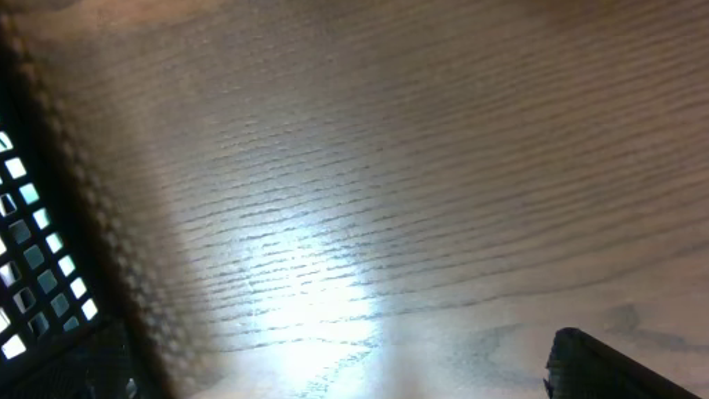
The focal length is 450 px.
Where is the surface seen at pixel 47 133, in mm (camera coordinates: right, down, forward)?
(-147, -32, 206)

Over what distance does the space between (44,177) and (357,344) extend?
0.175 metres

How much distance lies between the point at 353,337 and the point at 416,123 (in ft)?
0.386

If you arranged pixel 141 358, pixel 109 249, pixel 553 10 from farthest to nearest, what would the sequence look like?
pixel 141 358 > pixel 109 249 > pixel 553 10

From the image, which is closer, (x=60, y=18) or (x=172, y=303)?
(x=60, y=18)

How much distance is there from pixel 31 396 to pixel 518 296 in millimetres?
209

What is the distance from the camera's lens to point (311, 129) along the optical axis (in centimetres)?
20.3

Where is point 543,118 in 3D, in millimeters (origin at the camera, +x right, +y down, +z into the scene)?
(82, -36, 198)

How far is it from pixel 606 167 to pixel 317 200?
13.2cm

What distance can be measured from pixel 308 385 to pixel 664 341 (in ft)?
0.613

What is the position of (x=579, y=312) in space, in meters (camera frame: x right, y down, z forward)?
(0.113, 0.057, 0.230)

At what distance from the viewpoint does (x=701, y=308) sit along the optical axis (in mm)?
228

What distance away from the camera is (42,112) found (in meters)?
0.203

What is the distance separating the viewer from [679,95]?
7.63 inches

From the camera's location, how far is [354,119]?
7.91 inches

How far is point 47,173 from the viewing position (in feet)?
0.673

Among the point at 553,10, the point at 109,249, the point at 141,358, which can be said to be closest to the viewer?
the point at 553,10

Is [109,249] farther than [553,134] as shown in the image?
Yes

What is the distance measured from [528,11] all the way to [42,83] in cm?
21.7

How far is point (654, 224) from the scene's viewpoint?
0.213 metres

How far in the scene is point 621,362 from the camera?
0.078m

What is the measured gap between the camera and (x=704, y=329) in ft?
0.759
